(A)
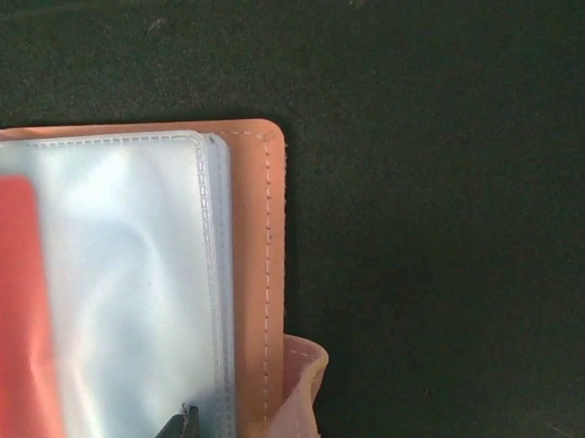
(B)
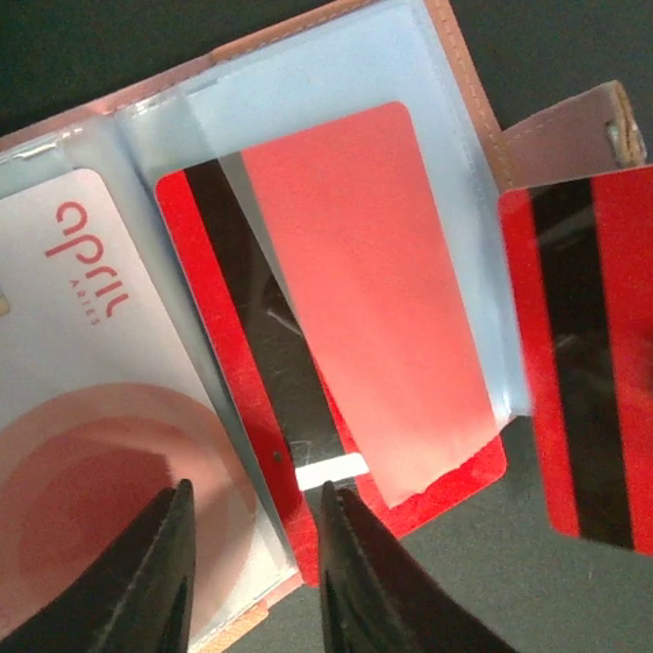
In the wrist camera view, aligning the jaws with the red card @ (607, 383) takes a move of 3 inches to the right and 1 inch up.
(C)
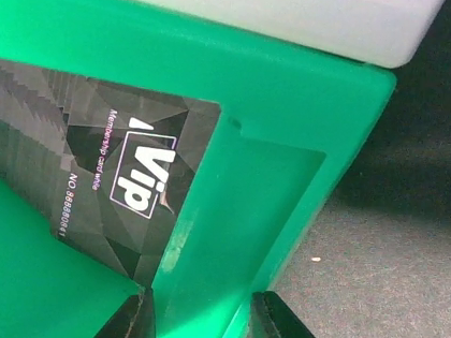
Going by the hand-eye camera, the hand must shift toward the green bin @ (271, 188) up.
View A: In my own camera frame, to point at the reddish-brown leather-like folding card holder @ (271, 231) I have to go up.
